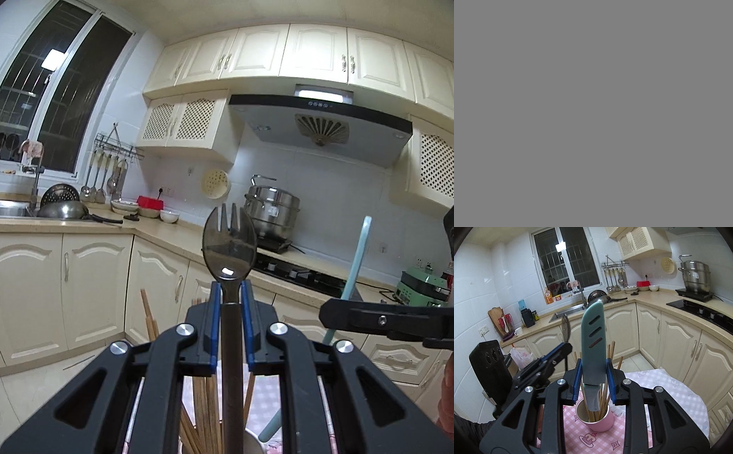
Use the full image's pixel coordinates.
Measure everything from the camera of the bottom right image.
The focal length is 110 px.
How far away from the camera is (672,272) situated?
0.851 metres

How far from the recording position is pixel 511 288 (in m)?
1.110

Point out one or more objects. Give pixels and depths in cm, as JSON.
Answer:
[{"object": "teal sheathed knife", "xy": [594, 342], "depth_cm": 10.5}, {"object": "checked tablecloth", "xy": [672, 393], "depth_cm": 24.6}]

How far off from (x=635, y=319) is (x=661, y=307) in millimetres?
482

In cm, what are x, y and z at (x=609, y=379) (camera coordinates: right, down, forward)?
(1.3, 3.8, 8.6)

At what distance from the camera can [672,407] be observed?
0.045 m

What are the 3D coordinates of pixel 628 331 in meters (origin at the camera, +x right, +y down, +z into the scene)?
(0.402, -0.039, 1.236)

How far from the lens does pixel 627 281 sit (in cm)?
152.5

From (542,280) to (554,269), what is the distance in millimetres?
242

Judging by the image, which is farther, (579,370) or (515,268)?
(515,268)

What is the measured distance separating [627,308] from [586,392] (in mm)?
1122

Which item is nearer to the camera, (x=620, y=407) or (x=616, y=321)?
(x=620, y=407)

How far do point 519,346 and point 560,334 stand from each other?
0.541 metres

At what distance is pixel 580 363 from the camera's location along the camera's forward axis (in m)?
0.111

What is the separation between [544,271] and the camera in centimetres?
131.4

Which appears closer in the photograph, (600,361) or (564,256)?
(600,361)

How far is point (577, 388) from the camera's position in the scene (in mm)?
77
